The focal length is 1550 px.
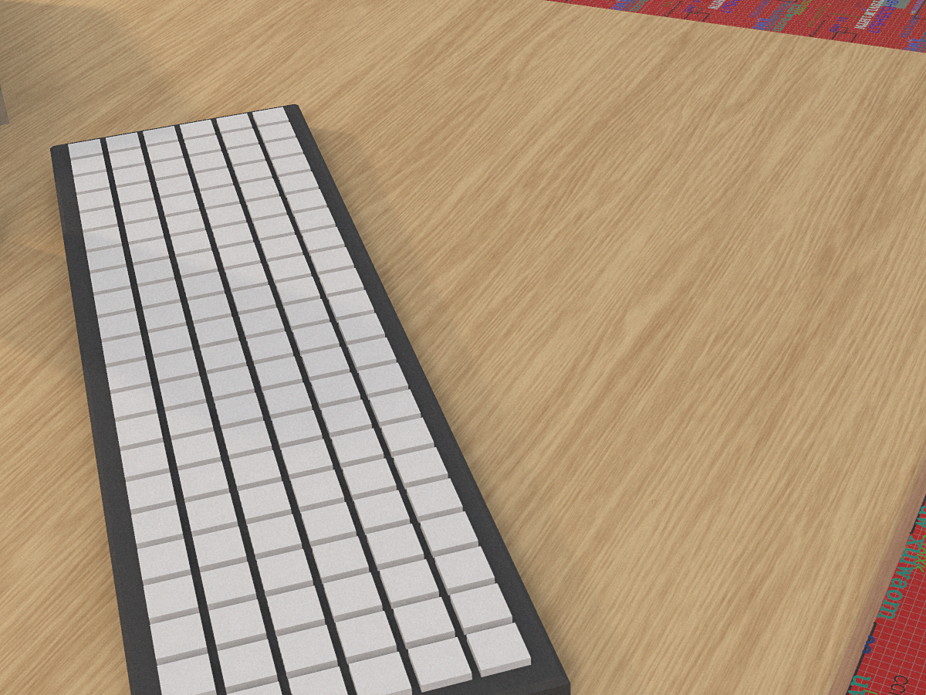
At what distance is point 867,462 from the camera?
0.571 m

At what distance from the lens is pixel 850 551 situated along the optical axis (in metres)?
0.533

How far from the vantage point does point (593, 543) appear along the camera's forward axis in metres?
0.544

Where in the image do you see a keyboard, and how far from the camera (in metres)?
(274,434), 0.583 metres

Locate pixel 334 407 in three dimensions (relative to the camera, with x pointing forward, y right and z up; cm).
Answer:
(58.9, -4.9, -2.3)

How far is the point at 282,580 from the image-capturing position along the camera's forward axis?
0.512 m

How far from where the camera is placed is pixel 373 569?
0.518 m

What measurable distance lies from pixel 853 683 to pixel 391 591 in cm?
98.6

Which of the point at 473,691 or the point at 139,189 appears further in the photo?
the point at 139,189

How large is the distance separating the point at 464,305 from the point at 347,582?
0.638 ft

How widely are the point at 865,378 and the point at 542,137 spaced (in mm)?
252

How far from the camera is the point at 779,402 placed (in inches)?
23.79

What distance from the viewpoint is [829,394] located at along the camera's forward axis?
607mm

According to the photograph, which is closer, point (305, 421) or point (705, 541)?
point (705, 541)

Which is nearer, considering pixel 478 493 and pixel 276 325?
pixel 478 493

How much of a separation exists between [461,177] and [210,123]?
0.445 feet

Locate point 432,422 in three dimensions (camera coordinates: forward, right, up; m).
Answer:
(0.583, -0.011, -0.028)

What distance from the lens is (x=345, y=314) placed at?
642 mm
